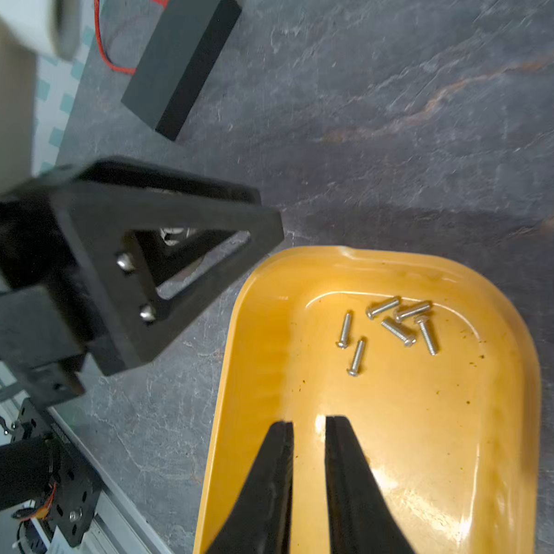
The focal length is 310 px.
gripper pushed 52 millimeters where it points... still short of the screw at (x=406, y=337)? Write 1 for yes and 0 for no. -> 1
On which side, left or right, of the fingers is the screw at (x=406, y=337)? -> right
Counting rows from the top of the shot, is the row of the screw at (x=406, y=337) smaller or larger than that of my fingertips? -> smaller
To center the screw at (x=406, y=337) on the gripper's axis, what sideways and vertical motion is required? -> right: 64 millimeters, down: 43 millimeters
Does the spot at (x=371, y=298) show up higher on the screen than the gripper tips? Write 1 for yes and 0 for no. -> 1
